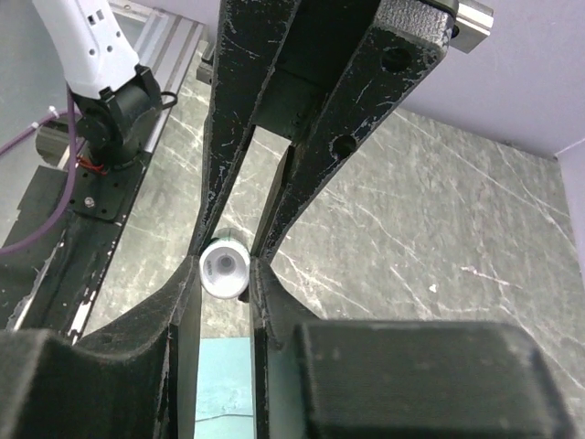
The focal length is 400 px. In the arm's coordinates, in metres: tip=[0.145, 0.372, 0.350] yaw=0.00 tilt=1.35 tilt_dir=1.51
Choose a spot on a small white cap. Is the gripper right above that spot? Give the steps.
Small white cap: pixel (225, 260)
Where the gripper would land: (173, 367)
Gap right in the image: about -0.002 m
Gap up in the image: about 0.001 m
Image right, in the arm's axes = (cos(yaw), sin(yaw)) = (cos(0.00), sin(0.00)) = (1.000, 0.000)
Image up, in the arm's axes = (-sin(yaw), cos(yaw)) = (0.000, 1.000)
Move = gap right * image right + gap up * image up = -0.002 * (1.000, 0.000) + 0.001 * (0.000, 1.000) = (-0.002, 0.001) m
Goal = tip + move = (0.145, 0.372) + (-0.002, 0.001) = (0.143, 0.373) m
Distance to move = sqrt((-0.002)^2 + 0.001^2) = 0.002 m
Lined up (within 0.02 m)? 0.002 < 0.02, so yes
